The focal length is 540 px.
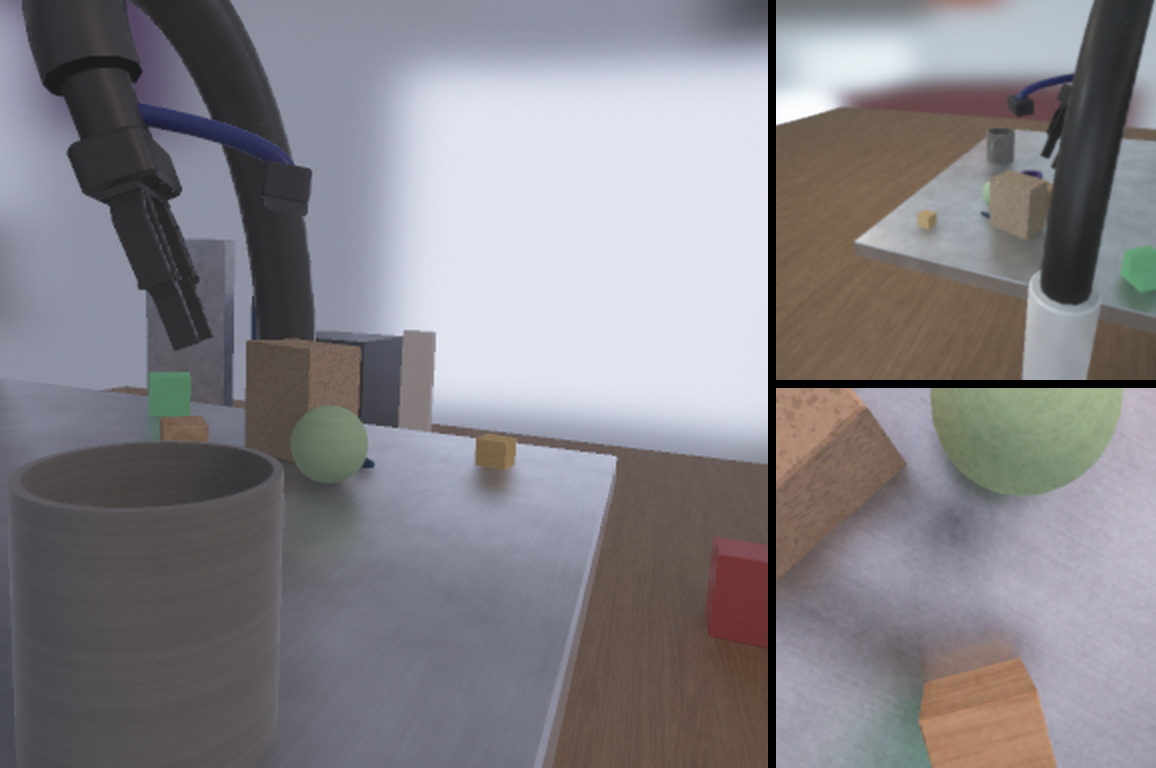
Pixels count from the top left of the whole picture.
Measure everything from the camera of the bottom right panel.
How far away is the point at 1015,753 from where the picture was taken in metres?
0.156

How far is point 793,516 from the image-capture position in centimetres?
12.5

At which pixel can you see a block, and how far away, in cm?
(986,736), 15.6 cm

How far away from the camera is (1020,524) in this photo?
190 millimetres

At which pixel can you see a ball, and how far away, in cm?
(1027, 393), 13.2 cm

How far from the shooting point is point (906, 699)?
0.195 meters

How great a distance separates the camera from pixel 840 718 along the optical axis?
0.195 meters

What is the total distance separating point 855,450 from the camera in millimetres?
117
